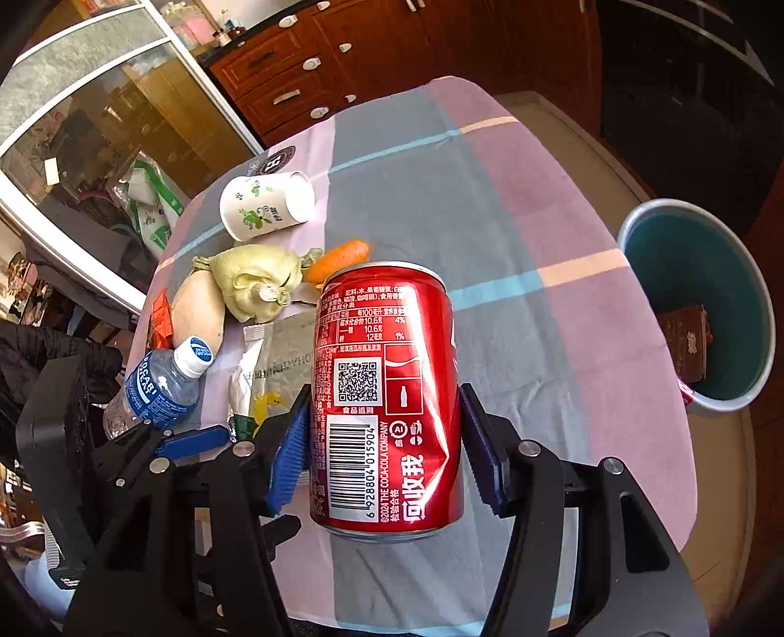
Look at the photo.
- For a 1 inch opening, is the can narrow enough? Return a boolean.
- false
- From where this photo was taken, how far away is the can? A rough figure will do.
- around 3 inches
